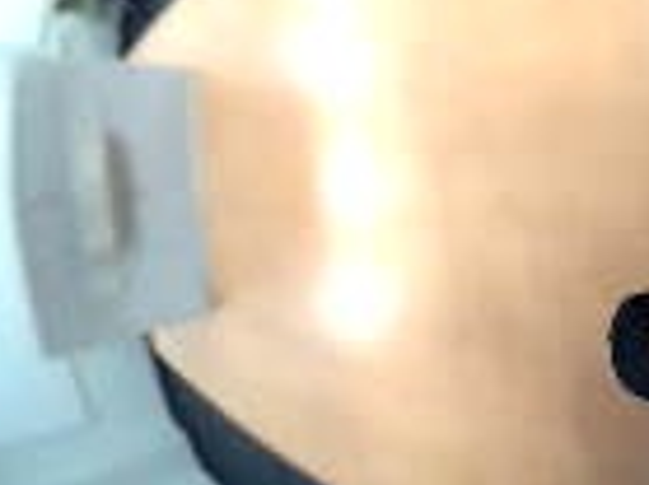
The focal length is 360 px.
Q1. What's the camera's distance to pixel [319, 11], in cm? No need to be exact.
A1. 17 cm

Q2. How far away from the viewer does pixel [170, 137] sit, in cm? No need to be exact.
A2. 27 cm

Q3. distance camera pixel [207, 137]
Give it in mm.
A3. 280 mm

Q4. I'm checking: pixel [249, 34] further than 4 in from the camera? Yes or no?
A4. yes

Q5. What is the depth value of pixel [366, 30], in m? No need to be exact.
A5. 0.16 m

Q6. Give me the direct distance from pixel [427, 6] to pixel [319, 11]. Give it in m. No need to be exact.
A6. 0.07 m

